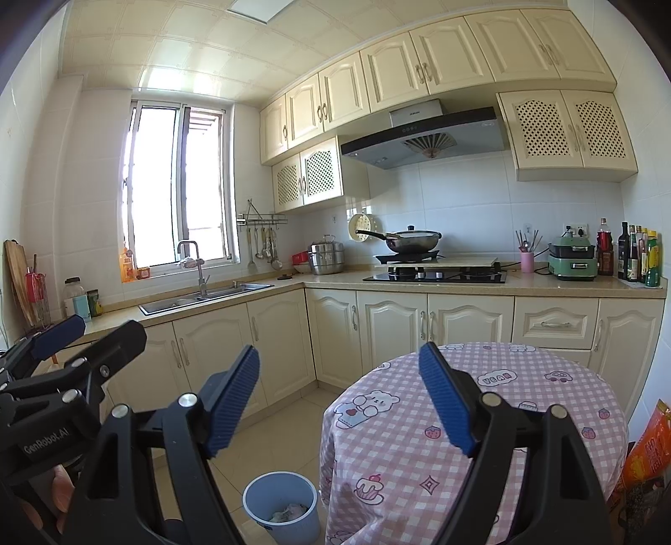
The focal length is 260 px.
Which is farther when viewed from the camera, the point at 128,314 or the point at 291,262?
the point at 291,262

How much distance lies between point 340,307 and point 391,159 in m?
0.997

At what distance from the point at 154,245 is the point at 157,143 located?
0.802 metres

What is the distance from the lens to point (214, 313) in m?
1.176

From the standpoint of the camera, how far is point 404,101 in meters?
1.137

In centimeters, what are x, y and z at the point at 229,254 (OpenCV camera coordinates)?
(-87.9, -21.0, 196.1)

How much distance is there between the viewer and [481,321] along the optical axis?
0.986 meters

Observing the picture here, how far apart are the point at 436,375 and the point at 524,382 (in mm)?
480

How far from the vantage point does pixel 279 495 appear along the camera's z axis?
2.278ft

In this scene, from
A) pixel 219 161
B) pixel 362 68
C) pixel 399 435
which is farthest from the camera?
pixel 219 161

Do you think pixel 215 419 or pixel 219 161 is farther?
pixel 219 161

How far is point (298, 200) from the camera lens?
1943 mm

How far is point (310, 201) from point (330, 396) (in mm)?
1398

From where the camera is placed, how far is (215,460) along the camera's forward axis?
0.991m

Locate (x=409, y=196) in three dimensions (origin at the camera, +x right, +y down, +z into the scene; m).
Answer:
(0.497, -0.585, 1.686)

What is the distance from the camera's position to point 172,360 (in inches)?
39.08

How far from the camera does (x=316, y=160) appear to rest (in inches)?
69.32

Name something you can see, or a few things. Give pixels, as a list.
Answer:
- trash (289, 512)
- orange bag (647, 452)
